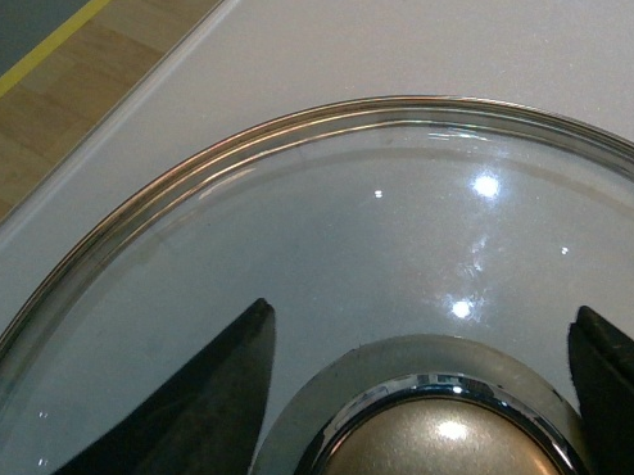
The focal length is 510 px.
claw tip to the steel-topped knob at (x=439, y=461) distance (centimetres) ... 3.5
